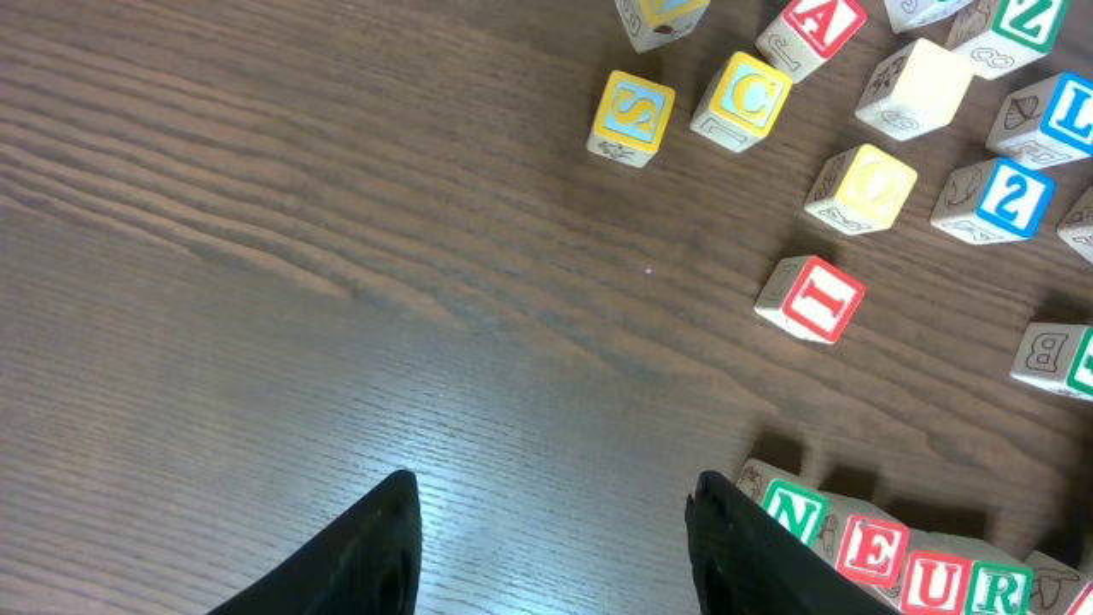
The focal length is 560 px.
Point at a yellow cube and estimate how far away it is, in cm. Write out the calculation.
Pixel: (863, 187)
Edge pixels: (822, 169), (899, 213)
Size in the image = √((899 − 822)² + (213 − 169)²) = 89 px
True size ≈ 4.0 cm
Distance from the camera = focal length × true size ÷ size in the image = 560 × 4.0 ÷ 89 = 25.2 cm
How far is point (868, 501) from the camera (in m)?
0.283
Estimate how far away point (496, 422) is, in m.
0.274
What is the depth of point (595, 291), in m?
0.274
